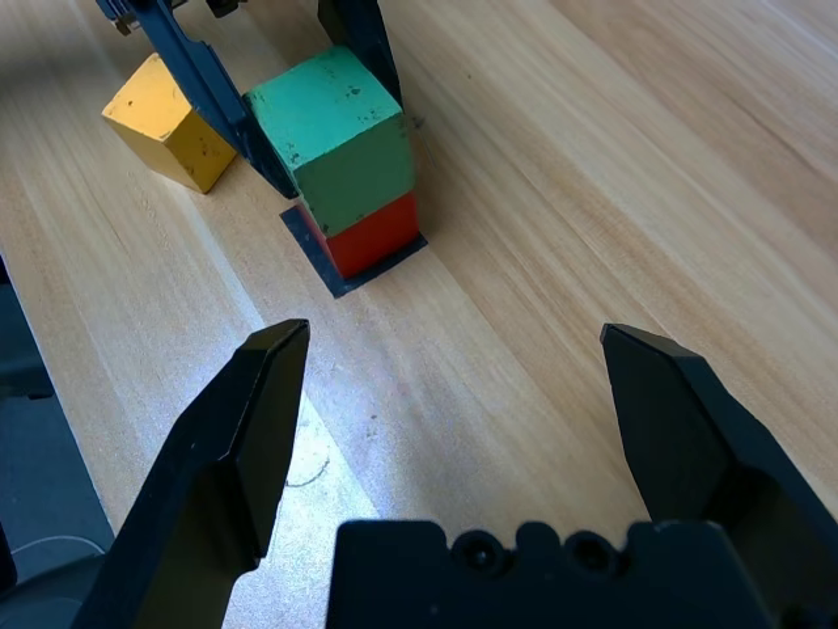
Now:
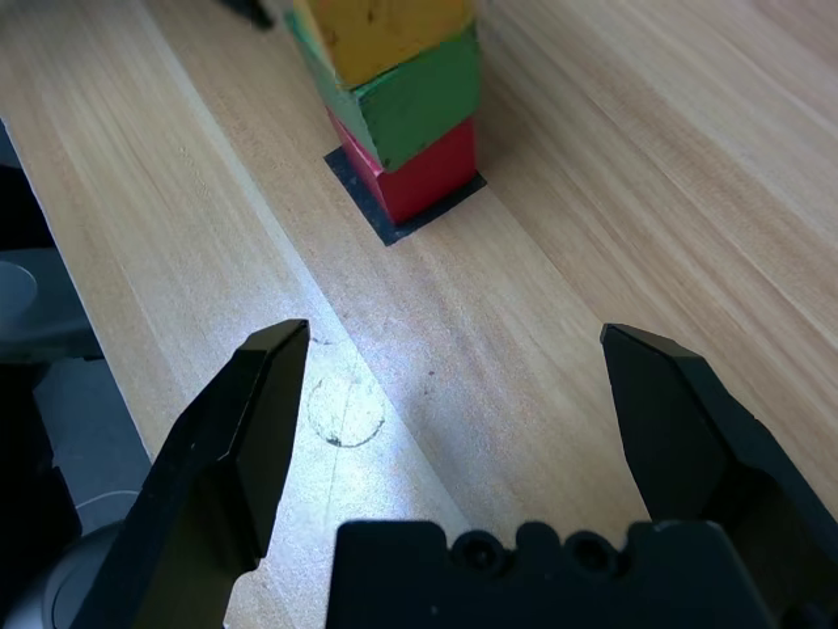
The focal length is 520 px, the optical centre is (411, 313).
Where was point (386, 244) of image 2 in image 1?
[335, 296]
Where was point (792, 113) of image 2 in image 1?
[688, 191]
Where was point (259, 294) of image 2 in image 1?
[214, 341]
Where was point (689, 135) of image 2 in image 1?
[604, 206]
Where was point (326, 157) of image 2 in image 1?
[282, 215]
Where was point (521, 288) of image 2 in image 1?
[457, 340]
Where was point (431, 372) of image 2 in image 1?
[373, 416]
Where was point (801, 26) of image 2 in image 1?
[694, 119]
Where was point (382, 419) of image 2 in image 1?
[328, 460]
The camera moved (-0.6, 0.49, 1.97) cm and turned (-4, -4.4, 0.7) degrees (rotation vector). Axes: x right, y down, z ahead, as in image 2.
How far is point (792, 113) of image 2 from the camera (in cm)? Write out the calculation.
In image 1: (688, 191)
Lens distortion: small
With the camera's turn undone = (688, 191) rotated by (4, 4.4, -0.7) degrees = (746, 141)
Disparity in x = 746 - 792 = -46 px
Pixels from centre = 746 - 411 = 335 px
Depth = (focal length * move right - pixels from centre * move ahead) / disparity = (520 * (-0.6) - 335 * 1.97) / (-46) = (-312 - 659.95) / (-46) = -971.95 / (-46) = 21.1 cm
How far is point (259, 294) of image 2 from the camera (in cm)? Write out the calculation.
In image 1: (214, 341)
Lens distortion: small
With the camera's turn undone = (214, 341) rotated by (4, 4.4, -0.7) degrees = (259, 307)
Disparity in y = 307 - 294 = 13 px
Pixels from centre = 307 - 313 = -6 px
Depth = (focal length * move down - pixels from centre * move ahead) / disparity = (520 * 0.49 - (-6) * 1.97) / 13 = (254.8 - (-11.82)) / 13 = 266.62 / 13 = 20.5 cm
